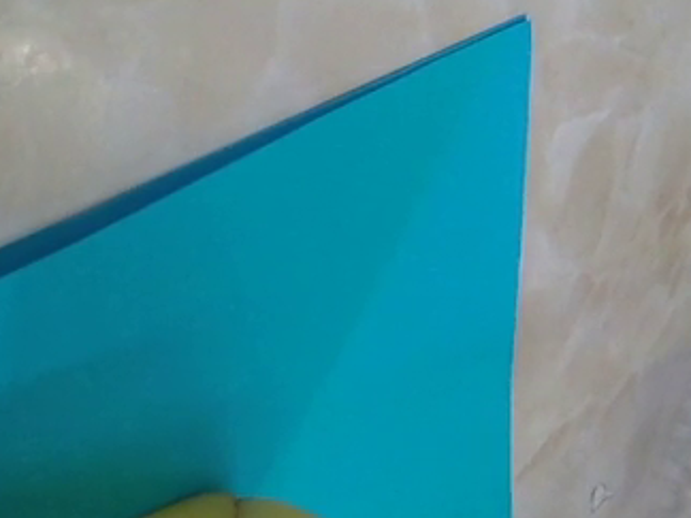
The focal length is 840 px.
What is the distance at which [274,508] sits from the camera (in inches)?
3.46

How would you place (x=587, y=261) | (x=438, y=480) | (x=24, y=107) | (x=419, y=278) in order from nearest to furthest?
1. (x=24, y=107)
2. (x=419, y=278)
3. (x=438, y=480)
4. (x=587, y=261)

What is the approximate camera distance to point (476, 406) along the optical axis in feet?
0.46

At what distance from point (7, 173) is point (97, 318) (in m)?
0.02

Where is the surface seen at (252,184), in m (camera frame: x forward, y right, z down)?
(0.084, -0.009, -0.007)

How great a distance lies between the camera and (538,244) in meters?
0.14

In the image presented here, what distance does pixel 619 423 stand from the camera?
0.683 feet

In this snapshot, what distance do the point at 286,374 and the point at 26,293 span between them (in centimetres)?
3.8

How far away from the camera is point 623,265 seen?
0.591 feet

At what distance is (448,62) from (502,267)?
39 millimetres

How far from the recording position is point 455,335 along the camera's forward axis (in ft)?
0.42

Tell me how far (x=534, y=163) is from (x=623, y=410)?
0.10 metres

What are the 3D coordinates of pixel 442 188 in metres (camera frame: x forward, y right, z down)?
(0.113, 0.012, -0.009)

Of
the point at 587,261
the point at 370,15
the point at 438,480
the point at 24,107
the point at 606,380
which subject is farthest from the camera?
the point at 606,380

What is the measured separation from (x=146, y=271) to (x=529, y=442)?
0.11 m

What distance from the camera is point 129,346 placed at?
0.249ft

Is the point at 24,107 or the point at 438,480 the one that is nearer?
the point at 24,107

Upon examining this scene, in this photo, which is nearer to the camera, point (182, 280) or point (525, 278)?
point (182, 280)

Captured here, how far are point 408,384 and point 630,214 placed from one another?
3.05 inches

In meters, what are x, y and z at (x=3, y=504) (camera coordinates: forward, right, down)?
(0.069, -0.029, 0.021)

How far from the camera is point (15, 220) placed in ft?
0.21

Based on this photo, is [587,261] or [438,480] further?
[587,261]

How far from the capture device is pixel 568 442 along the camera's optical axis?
0.18 meters
